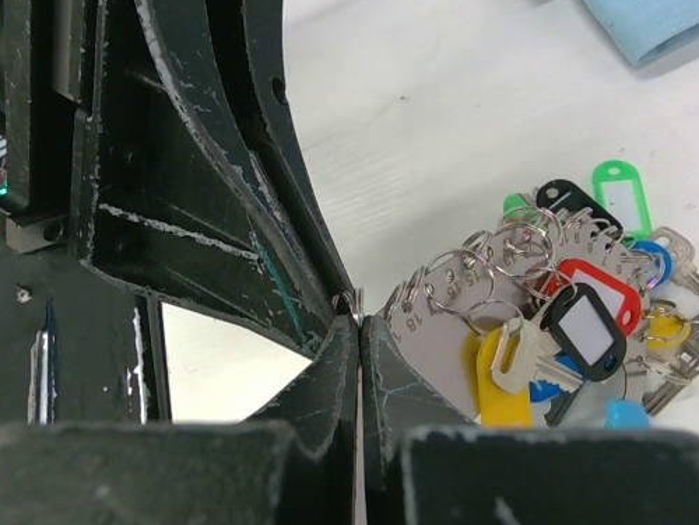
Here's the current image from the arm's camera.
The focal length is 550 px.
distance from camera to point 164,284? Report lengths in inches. The camera is 6.6in from point 164,284.
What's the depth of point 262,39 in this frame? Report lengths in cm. Its depth is about 16.0cm.
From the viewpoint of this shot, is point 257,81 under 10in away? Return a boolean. true
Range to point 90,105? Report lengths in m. The depth is 0.142m.
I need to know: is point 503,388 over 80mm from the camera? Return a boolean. true
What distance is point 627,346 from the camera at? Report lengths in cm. Around 19.2cm.
